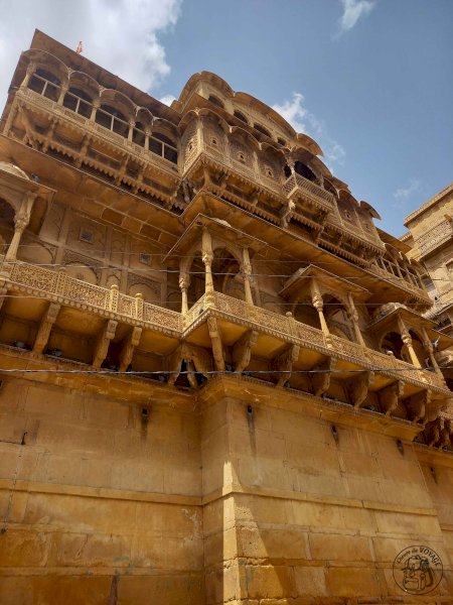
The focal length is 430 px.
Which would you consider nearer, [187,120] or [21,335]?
[21,335]

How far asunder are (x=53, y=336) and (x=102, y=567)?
439 centimetres

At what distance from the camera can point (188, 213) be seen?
12125 millimetres

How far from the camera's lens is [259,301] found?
498 inches

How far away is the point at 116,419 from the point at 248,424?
9.15 feet

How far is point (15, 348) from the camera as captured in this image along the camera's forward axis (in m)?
8.33

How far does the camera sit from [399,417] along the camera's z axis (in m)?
12.8

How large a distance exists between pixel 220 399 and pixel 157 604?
12.6 ft

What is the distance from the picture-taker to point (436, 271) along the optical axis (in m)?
25.9

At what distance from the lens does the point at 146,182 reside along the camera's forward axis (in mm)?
13016

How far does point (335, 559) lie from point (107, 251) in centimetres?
877

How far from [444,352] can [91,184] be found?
47.6ft

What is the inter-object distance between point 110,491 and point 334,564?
464 cm

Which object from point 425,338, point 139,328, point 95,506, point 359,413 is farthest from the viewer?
point 425,338

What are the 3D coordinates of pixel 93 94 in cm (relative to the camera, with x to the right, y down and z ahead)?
(-413, -643, 1339)

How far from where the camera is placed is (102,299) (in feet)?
29.5

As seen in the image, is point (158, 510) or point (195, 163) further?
point (195, 163)

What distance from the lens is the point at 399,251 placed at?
19.9m

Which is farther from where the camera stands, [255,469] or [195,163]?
[195,163]

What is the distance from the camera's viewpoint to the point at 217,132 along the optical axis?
14742mm

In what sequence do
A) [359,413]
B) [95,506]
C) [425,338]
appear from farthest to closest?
[425,338], [359,413], [95,506]

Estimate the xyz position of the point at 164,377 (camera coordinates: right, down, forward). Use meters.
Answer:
(-1.40, 1.70, 9.82)

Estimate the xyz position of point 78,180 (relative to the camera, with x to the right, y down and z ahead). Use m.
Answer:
(-3.87, -3.16, 11.27)
